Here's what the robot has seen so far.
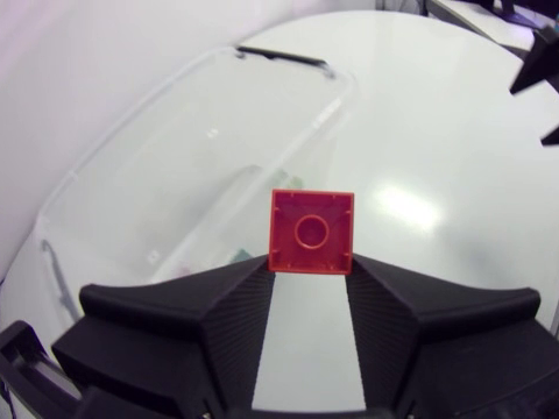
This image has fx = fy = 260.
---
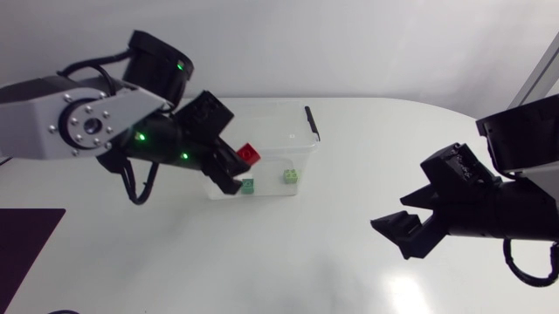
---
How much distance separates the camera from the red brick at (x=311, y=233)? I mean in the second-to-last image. roughly 10.3 cm
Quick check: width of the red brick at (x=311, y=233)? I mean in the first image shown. roughly 3.2 cm
